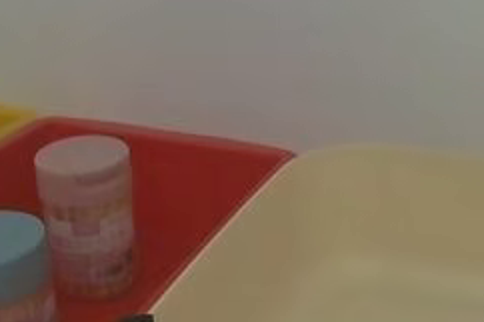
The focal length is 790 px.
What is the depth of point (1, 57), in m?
0.585
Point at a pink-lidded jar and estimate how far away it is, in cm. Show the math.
Location: (81, 171)
Endpoints: (79, 136), (99, 297)
Span in the image = sqrt((99 - 79)**2 + (297 - 136)**2) = 162 px
True span ~ 8.8 cm
Distance from the camera = focal length * true span / span in the image = 790 * 8.8 / 162 = 42.9 cm
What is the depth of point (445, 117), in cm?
48.7
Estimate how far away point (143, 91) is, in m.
0.554
